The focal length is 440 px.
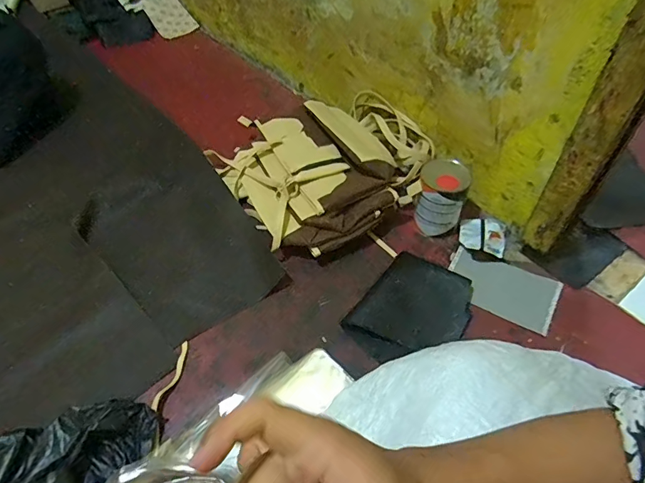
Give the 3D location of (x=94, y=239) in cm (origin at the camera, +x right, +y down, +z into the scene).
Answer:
(-47.6, -0.5, 92.7)

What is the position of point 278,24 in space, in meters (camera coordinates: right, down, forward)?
(-0.134, -0.670, 1.364)

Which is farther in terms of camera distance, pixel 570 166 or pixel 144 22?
pixel 144 22

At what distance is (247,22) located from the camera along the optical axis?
153.3 centimetres

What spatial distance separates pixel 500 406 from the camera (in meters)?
0.538

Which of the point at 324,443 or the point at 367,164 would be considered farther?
the point at 367,164

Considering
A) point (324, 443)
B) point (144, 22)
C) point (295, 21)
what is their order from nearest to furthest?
point (324, 443) → point (295, 21) → point (144, 22)

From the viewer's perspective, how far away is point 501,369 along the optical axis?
0.581 meters

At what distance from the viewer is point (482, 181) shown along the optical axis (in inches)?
38.41

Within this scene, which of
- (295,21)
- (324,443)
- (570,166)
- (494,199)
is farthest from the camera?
(295,21)

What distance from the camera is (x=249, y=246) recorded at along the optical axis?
0.945 metres

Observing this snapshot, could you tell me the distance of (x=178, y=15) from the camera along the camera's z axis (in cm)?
180.2

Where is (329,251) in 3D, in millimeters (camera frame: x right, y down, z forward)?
(15, 21, 916)

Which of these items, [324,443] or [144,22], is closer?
[324,443]

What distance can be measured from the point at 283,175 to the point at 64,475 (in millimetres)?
664

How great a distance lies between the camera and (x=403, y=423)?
0.557 meters

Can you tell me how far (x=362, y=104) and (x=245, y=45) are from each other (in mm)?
710

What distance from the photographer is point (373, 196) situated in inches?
37.14

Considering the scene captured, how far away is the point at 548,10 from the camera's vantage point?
698 mm

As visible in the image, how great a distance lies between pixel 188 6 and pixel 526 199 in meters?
1.557

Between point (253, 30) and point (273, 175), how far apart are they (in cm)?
79.0

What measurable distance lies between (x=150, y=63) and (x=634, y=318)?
5.218 feet

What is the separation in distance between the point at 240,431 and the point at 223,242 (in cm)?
77.2
